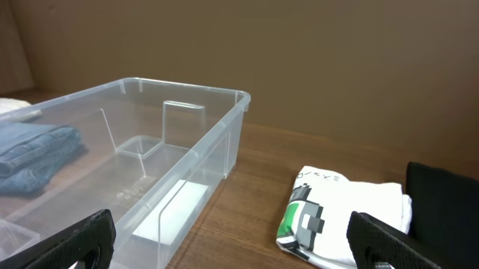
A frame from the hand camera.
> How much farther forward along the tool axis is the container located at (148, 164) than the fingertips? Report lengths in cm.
31.4
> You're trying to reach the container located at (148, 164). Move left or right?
left
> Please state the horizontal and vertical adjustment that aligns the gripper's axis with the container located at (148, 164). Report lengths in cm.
16.8 left; 16.8 down
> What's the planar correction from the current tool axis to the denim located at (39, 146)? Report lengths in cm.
29.4 left; 9.4 down
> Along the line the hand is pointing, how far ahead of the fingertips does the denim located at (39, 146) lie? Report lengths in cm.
24.1
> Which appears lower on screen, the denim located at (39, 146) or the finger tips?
the finger tips
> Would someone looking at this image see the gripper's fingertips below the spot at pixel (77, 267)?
no
